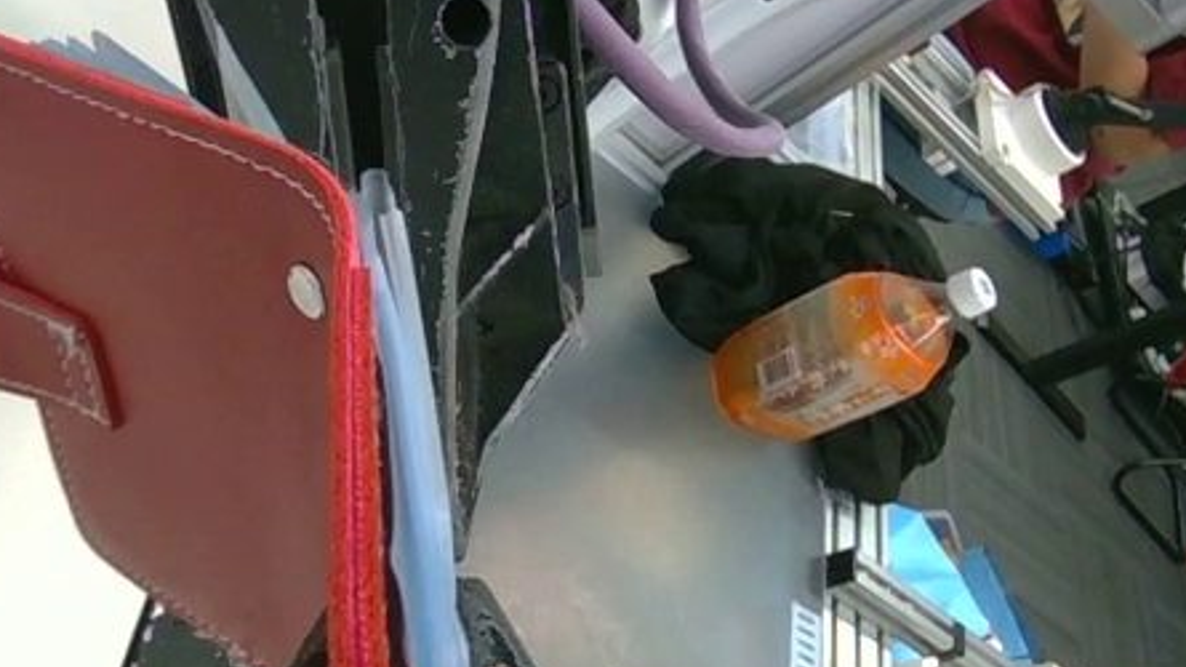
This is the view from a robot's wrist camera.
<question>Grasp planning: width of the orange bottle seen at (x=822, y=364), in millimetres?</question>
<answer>98 millimetres</answer>
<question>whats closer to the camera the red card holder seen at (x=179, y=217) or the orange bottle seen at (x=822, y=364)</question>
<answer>the red card holder</answer>
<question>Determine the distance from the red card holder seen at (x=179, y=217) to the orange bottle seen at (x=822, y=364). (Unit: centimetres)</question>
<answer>76.0 centimetres</answer>
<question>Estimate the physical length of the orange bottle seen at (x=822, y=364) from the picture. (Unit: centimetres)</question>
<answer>20.3 centimetres</answer>
